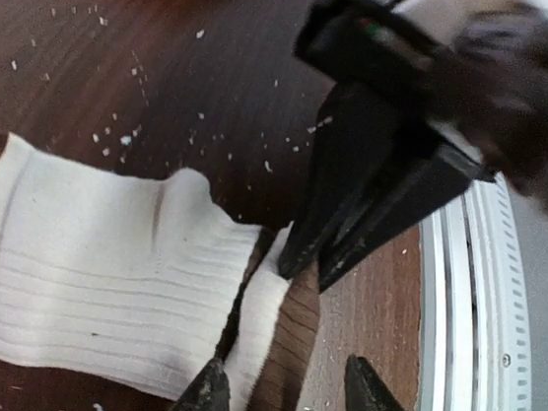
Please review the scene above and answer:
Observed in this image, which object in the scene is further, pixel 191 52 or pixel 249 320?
pixel 191 52

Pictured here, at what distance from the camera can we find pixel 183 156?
160 millimetres

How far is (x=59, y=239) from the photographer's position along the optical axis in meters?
0.113

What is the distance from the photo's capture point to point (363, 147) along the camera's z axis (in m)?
0.101

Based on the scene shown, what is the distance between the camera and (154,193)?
5.48 inches

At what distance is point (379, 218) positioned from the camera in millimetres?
110

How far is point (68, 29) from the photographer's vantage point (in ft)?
0.533

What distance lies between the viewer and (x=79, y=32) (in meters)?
0.165

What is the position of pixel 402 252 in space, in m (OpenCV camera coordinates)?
(0.078, 0.029, 0.191)

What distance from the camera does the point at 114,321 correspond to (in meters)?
0.109

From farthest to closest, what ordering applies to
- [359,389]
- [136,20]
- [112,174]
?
[136,20], [112,174], [359,389]

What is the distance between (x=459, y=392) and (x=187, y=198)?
0.639ft

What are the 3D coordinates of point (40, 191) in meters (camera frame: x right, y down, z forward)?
(-0.098, -0.006, 0.116)

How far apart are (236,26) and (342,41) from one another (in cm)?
16.5

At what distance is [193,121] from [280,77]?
0.078m

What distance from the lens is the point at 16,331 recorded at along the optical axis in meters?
0.093

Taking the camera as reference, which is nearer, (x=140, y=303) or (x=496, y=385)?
(x=140, y=303)

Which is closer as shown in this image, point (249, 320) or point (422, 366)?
point (249, 320)

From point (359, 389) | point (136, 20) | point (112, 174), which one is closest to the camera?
point (359, 389)

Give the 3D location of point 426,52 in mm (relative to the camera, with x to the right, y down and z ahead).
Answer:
(47, -48, 88)

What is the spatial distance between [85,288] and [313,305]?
0.290 ft

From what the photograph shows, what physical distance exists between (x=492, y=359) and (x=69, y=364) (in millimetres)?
249

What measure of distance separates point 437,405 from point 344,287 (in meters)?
0.095
